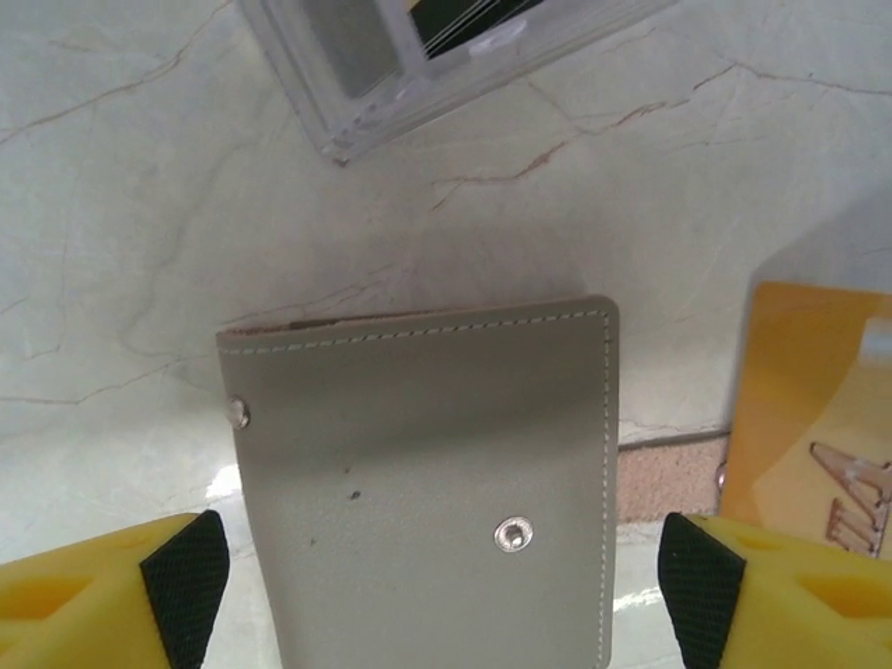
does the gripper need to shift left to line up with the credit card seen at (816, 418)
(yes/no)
No
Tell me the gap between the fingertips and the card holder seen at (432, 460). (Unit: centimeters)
2.6
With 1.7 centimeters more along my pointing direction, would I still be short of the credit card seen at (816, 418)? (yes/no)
Yes
